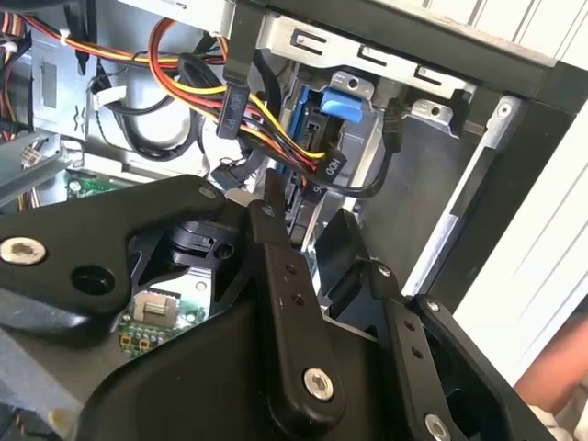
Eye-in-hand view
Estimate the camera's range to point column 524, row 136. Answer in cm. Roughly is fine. 14 centimeters
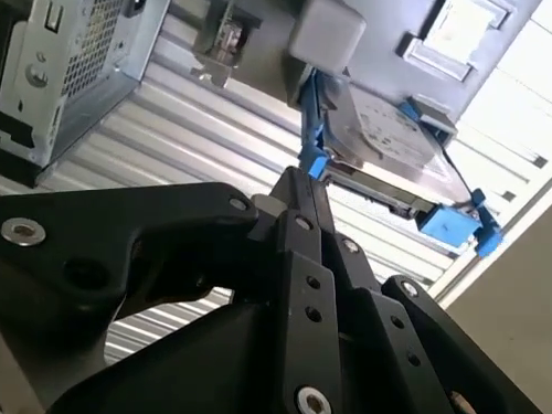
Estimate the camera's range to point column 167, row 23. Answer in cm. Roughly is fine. 33 centimeters
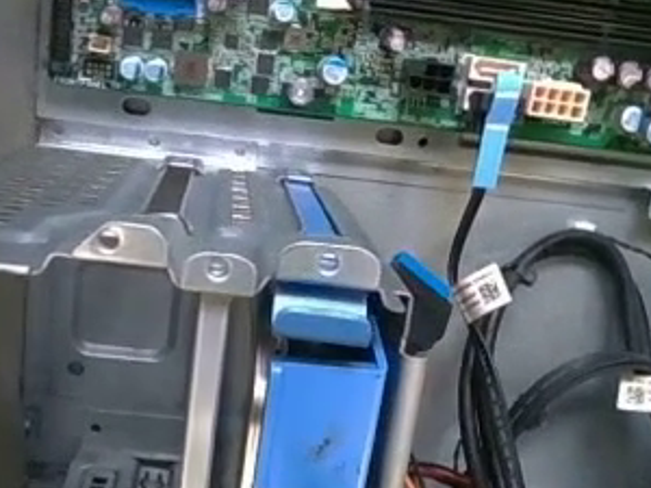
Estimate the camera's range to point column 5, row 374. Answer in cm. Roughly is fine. 26 centimeters
